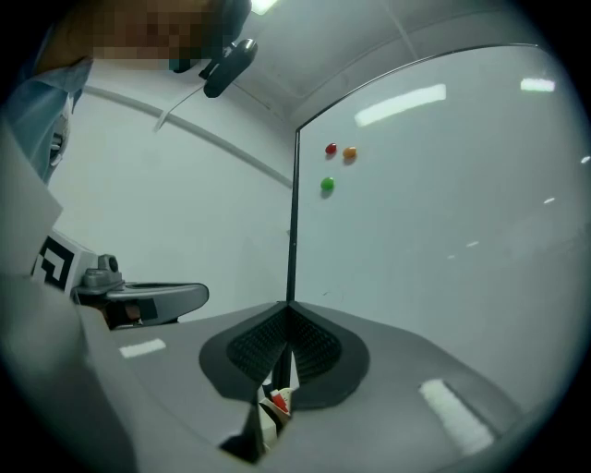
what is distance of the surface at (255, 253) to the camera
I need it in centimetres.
Approximately 92.3 centimetres
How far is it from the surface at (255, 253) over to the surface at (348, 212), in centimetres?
Approximately 80.6 centimetres
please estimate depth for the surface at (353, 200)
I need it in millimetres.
Approximately 219 millimetres
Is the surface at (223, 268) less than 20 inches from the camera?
No
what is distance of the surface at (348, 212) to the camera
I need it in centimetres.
Approximately 22.0 centimetres
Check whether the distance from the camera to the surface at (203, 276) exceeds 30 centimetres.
Yes
